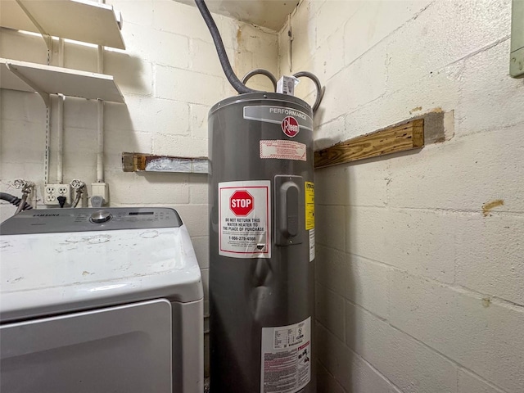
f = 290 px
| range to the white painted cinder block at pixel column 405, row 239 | 89.3 cm |
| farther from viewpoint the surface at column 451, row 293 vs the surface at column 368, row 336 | the surface at column 368, row 336 |
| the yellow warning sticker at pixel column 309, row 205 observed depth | 101.9 cm |
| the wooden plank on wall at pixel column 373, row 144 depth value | 98.1 cm |
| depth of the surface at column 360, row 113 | 106.1 cm |
